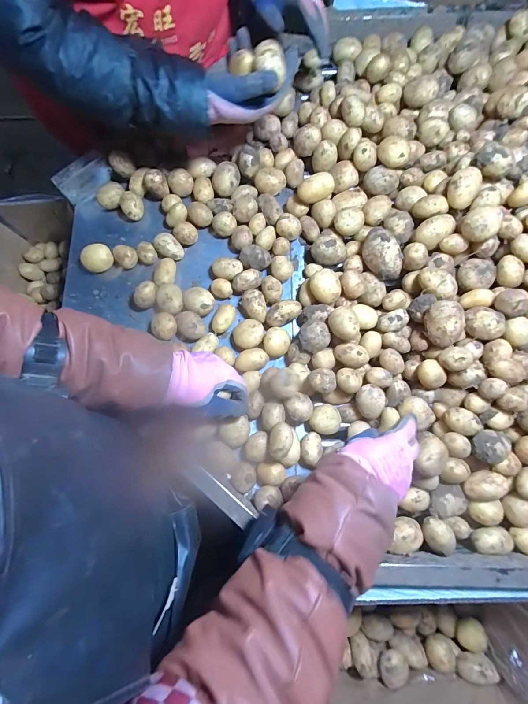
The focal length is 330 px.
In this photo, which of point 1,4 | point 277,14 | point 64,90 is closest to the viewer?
point 1,4

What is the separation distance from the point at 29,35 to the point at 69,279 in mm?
338

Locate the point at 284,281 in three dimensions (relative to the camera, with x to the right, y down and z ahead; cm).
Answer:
(3.7, -12.8, 58.8)

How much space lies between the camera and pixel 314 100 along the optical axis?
659 millimetres

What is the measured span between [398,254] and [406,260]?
0.017 meters

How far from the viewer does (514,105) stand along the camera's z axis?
20.87 inches

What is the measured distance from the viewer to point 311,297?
1.807ft

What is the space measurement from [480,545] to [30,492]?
22.31 inches

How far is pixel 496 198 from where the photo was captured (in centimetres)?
48.7

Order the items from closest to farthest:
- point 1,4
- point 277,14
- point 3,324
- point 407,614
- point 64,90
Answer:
point 3,324 → point 1,4 → point 64,90 → point 277,14 → point 407,614

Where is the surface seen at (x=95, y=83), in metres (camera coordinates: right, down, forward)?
(-0.225, -0.358, 0.435)

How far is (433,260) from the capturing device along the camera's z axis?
20.35 inches

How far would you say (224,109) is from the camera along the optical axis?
0.484 metres

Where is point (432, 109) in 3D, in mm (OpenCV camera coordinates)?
(296, -427, 574)

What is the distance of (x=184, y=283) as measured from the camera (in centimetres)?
61.5

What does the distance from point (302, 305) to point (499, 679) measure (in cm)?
76.6

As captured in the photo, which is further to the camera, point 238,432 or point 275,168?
point 275,168

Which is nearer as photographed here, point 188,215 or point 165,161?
point 188,215

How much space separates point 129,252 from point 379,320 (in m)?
0.449

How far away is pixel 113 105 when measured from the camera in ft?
1.477

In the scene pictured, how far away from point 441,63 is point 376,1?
0.229 meters

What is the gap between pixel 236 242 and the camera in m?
0.584
